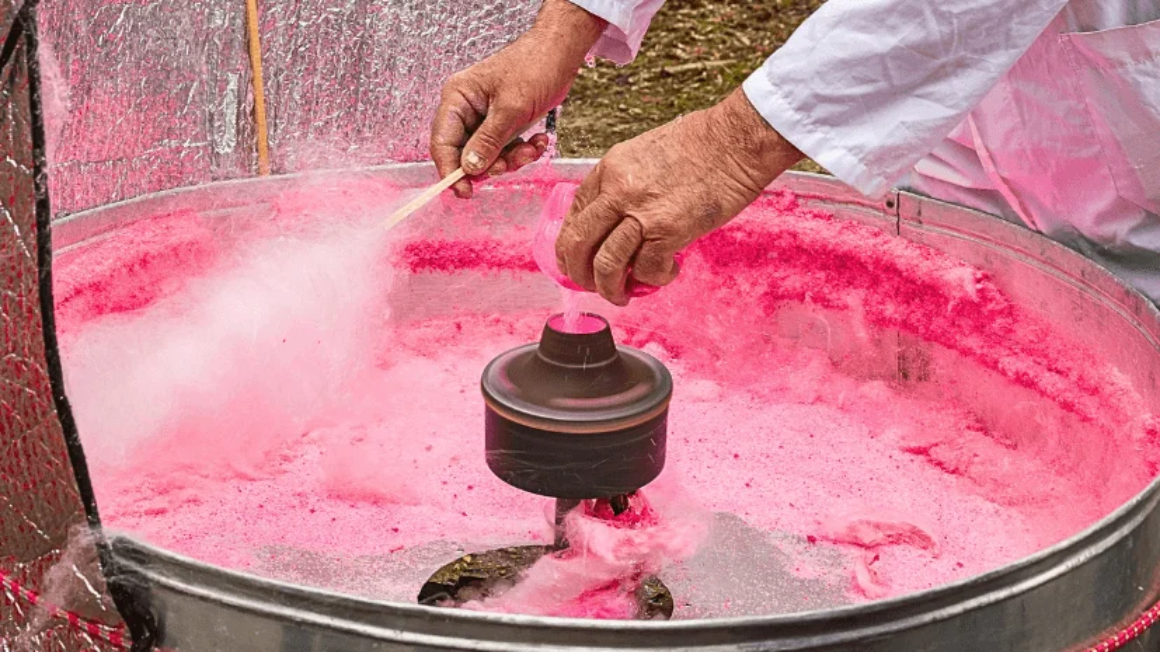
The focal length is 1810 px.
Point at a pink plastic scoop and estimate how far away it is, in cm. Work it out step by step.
Position in the image: (553, 232)
Opposite edges: (540, 215), (641, 296)
Apparent size = √((641 - 540)² + (296 - 215)²) = 129 px
True size ≈ 7.5 cm
Depth = focal length × true size / apparent size = 1810 × 7.5 / 129 = 105.2 cm
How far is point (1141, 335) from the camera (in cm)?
103.7
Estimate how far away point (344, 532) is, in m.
1.058
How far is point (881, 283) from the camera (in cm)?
124.7
